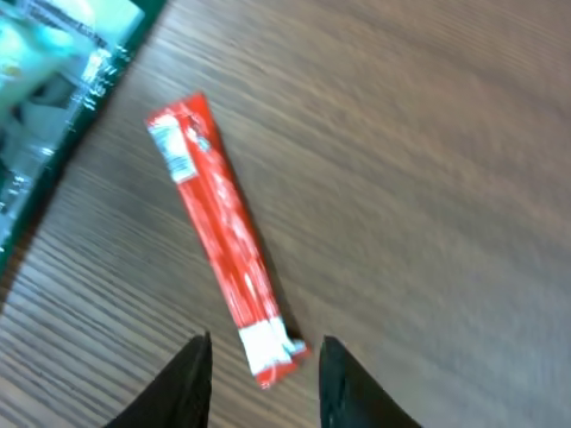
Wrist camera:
- What's the depth of the spot at (560,26) in this frame?
[A] 0.084 metres
[B] 0.185 metres
- B
- If you stretched a string from the spot at (552,362) straight to the spot at (560,26), how long would it be?
[A] 0.303 metres
[B] 0.160 metres
- B
- How far is the spot at (427,373) from the spot at (13,409)?
[A] 0.157 metres
[B] 0.242 metres
- B
- Is the spot at (263,282) more in the foreground than the spot at (13,409)?
[A] Yes
[B] No
- A
- Say whether the spot at (552,362) is located less than 0.1 metres from the camera that shot this.
[A] No
[B] Yes
- A
- Can you measure the spot at (508,195) to the spot at (263,282)?
[A] 0.061 metres
[B] 0.182 metres
[C] 0.126 metres
[D] 0.088 metres
- C
